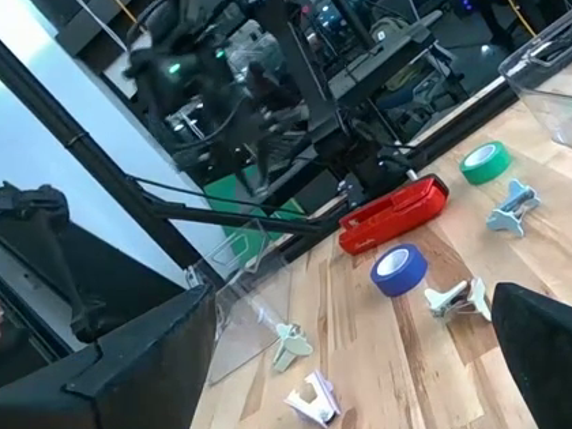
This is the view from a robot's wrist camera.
Looking at this photo, what's the depth of the spot at pixel (119,119)? Answer in centimetres. No need to be exact. Just the number. Answer: 362
Compute the norm of the vector from the spot at pixel (108,82) to the spot at pixel (556,106). Answer in centimetres. No need to be exact. Just the number. Answer: 376
Report the depth value at the spot at pixel (437,358). Answer in centimetres. No need to be exact. Just the number. Answer: 36
In this image, which is closer: the spot at pixel (556,106) or the spot at pixel (108,82)? Answer: spot at pixel (556,106)
